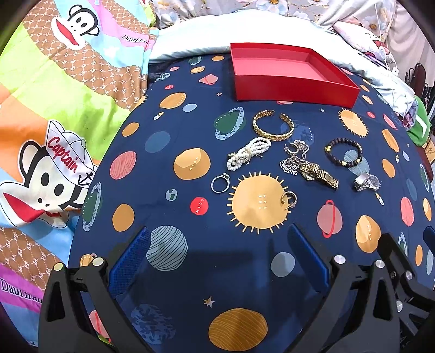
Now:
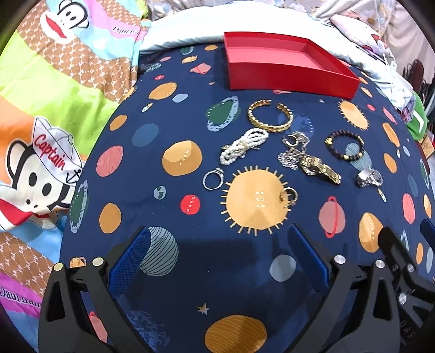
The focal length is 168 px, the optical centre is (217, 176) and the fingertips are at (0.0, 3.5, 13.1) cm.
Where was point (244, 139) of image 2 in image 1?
[249, 147]
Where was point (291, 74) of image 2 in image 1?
[294, 85]
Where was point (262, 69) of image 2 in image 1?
[266, 81]
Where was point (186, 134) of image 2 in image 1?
[196, 142]
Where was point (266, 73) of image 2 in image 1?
[270, 84]
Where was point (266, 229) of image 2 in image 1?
[268, 229]
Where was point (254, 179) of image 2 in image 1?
[258, 183]
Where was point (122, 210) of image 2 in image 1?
[135, 210]
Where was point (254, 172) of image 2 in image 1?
[257, 177]
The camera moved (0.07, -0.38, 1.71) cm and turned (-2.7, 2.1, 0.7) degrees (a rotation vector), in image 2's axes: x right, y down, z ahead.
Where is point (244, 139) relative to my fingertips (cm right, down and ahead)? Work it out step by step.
Same point in image 1: (249, 147)
Lens distortion: small
Corrected for the turn = (249, 147) rotated by (2.7, -2.1, -0.7) degrees = (243, 139)
Shift in x = 243 - 244 = -1 px, too small to triangulate
Depth by eye ≈ 17.6 cm
Right of the camera = (x - centre x) × depth / focal length = (244 - 217) × 17.6 / 168 = 2.8 cm
Down from the camera = (y - centre y) × depth / focal length = (139 - 176) × 17.6 / 168 = -3.9 cm
From the fingertips = (right, down, depth) - fingertips = (2.8, -3.9, 17.6) - (0.0, 3.5, 13.1) = (2.8, -7.4, 4.5) cm
Between the fingers? no
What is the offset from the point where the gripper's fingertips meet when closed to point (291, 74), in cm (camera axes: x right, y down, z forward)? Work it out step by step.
Same point in image 1: (294, 85)
Lens distortion: too large to triangulate
Depth by eye ≈ 19.9 cm
Right of the camera ≈ 11.1 cm
Down from the camera ≈ -15.4 cm
From the fingertips = (right, down, depth) - fingertips = (11.1, -15.4, 19.9) - (0.0, 3.5, 13.1) = (11.1, -18.9, 6.8) cm
Between the fingers? no
